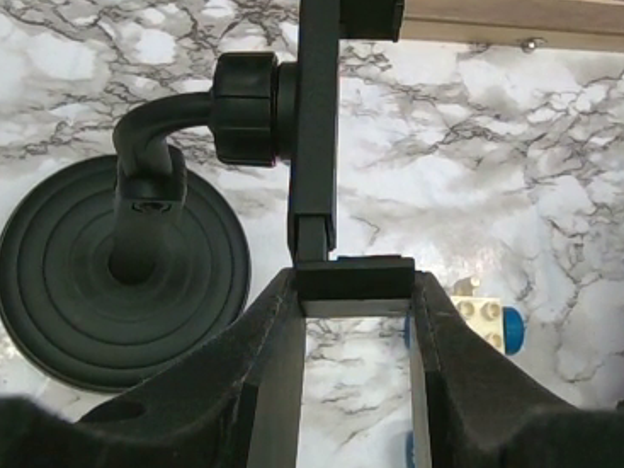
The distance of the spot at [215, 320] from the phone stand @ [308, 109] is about two hundred millimetres.
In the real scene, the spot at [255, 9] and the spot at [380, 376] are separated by two hundred seventeen millimetres, point to point.
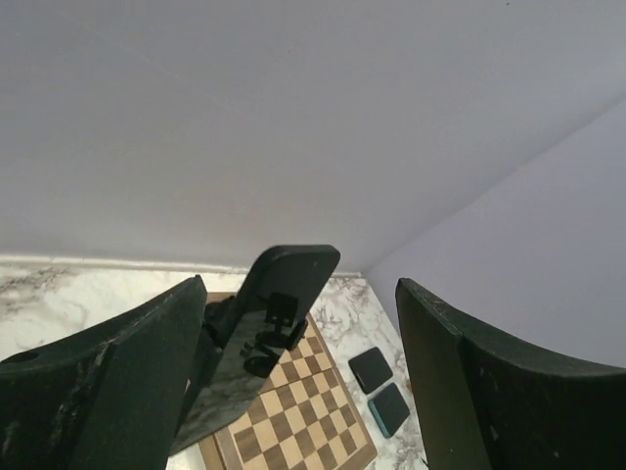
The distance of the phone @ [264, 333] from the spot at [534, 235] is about nine hundred two millimetres.
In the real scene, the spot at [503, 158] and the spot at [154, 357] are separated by eight hundred fifty-nine millimetres, point to point.
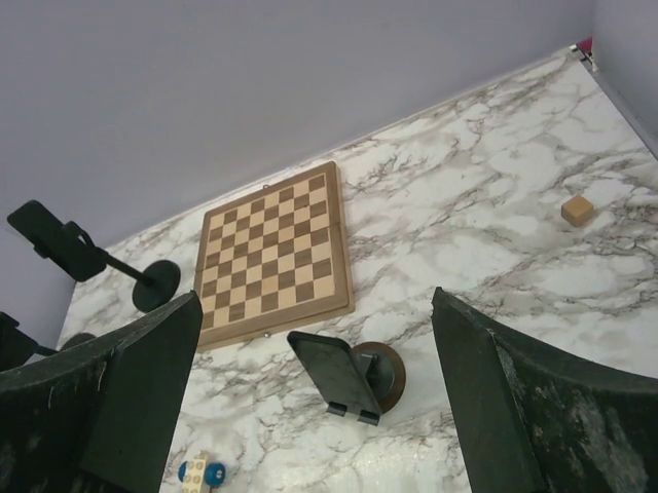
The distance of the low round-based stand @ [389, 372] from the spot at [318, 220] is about two hundred seventy-four millimetres.
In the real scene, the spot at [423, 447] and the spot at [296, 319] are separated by two hundred forty millimetres, point to point.
